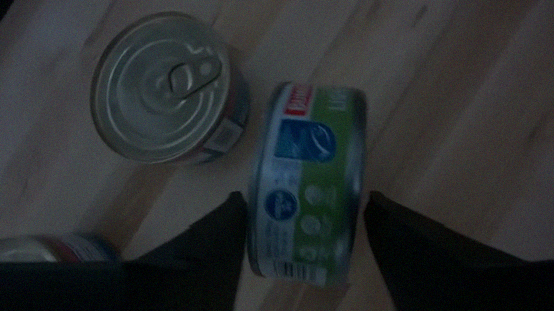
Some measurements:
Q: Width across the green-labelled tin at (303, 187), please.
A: about 35 millimetres
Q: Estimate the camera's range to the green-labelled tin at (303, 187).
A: about 87 millimetres
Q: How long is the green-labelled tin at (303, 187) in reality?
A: about 68 millimetres
